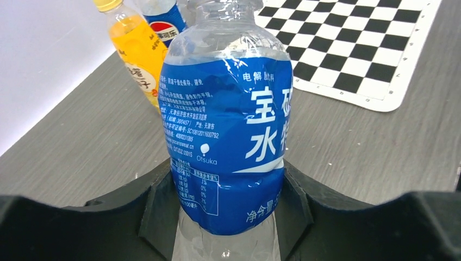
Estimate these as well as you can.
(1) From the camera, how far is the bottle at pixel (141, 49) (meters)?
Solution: 0.298 m
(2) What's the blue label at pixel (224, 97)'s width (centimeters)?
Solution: 4.9 cm
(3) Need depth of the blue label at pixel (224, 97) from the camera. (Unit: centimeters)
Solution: 8.0 cm
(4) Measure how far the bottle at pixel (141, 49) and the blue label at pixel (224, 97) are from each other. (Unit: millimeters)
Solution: 262 mm
